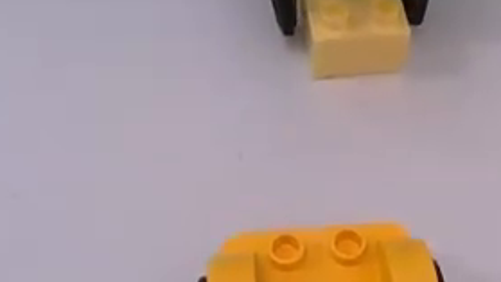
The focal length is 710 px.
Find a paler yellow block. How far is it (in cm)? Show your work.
Position in the image: (351, 4)
Opposite edges: (304, 22), (404, 13)
Size in the image = √((404 - 304)² + (22 - 13)²) = 100 px
Real size ≈ 3.3 cm
Distance from the camera = focal length × real size / size in the image = 710 × 3.3 / 100 = 23.4 cm
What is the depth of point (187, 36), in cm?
24.3
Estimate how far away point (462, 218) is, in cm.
21.4
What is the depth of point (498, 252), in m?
0.209
